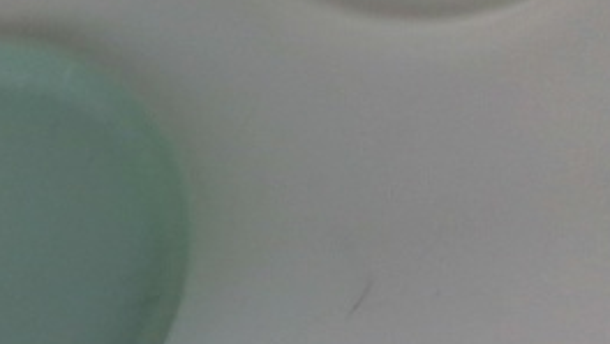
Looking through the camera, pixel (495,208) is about 16.2 in away.
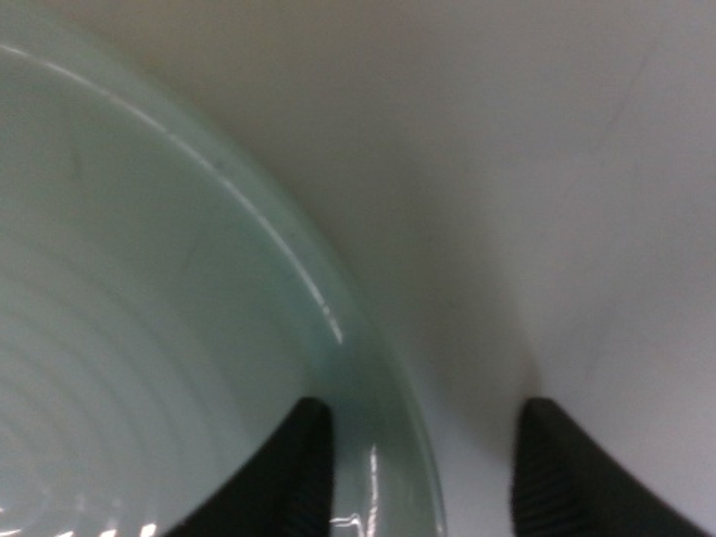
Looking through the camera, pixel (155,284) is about 4.6 in away.
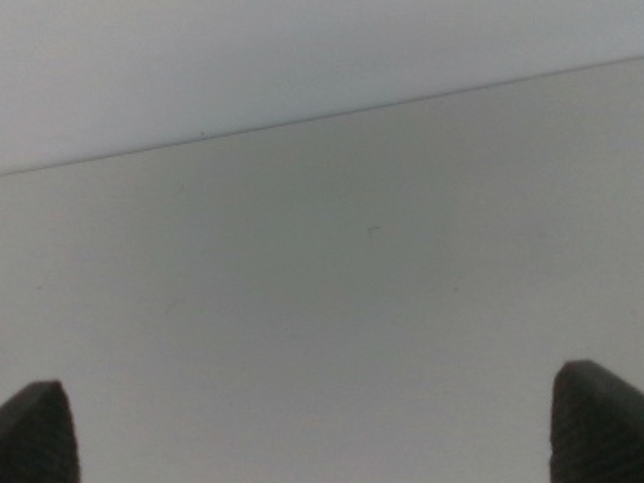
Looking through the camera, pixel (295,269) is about 21.4 in away.
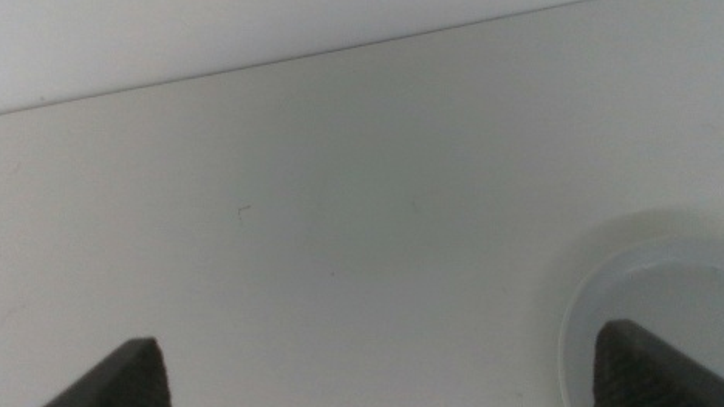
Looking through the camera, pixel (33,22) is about 17.4 in away.
